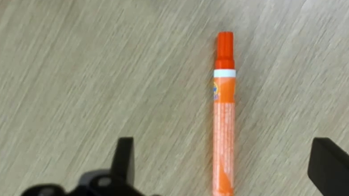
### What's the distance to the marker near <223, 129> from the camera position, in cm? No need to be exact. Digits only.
24

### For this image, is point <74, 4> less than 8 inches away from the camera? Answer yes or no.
no

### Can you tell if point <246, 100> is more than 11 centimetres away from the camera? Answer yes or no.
yes

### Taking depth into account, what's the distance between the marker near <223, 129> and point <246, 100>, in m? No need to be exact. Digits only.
0.03

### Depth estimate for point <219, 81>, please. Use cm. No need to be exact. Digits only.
24

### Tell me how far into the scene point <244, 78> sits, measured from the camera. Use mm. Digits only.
254

